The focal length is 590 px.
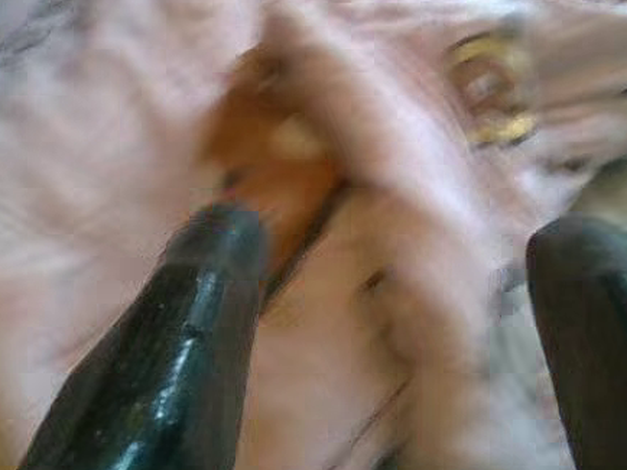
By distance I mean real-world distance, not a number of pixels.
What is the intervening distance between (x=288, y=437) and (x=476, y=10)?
267mm

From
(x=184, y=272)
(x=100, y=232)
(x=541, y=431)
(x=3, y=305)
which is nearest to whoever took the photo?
(x=184, y=272)

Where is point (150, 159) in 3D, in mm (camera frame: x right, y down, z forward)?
(-88, -41, 323)

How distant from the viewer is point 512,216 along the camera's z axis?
0.273m

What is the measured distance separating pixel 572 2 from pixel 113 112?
0.996 ft

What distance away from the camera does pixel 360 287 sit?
0.248 meters

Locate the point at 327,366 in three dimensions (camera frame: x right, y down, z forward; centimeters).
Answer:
(0.6, 5.1, 22.9)

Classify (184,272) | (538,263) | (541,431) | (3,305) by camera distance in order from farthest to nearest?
(3,305) → (541,431) → (538,263) → (184,272)

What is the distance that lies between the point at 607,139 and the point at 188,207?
276 millimetres

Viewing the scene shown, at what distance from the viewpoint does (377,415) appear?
0.217 meters

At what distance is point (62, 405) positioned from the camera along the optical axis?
63 millimetres

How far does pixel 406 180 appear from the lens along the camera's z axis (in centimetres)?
24.0

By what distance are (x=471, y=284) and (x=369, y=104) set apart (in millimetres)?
102

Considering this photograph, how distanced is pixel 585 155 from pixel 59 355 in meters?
0.324

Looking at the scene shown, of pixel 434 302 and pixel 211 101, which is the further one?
pixel 211 101

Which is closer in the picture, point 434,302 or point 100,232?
point 434,302

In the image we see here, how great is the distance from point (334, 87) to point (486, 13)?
11.8 cm

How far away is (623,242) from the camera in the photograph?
82mm

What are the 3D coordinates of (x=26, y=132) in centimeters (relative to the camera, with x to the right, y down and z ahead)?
(-14.8, -5.3, 31.2)

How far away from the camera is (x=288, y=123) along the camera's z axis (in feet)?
1.016

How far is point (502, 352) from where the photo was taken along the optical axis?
21.3 centimetres

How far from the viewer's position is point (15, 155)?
0.989 ft
